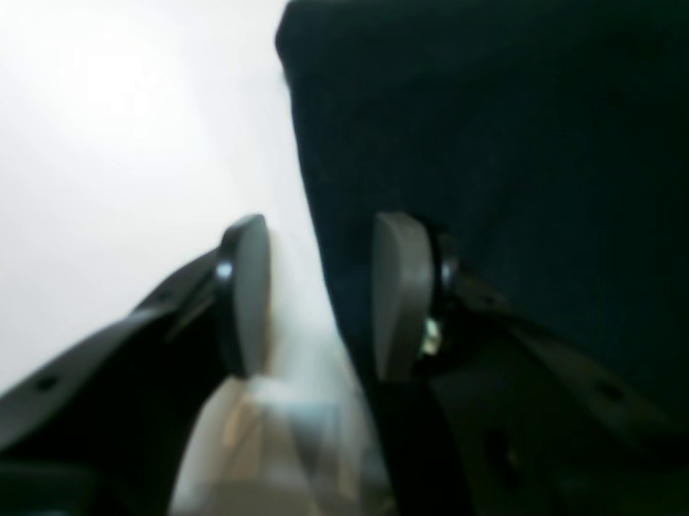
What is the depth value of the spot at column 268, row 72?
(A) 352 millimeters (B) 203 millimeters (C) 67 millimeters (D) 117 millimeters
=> (D)
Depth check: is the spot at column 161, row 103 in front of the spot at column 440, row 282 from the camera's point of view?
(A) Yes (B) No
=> (B)
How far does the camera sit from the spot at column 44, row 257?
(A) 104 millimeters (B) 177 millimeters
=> (A)
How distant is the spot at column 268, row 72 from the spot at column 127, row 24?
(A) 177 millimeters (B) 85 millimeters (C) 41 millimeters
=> (C)
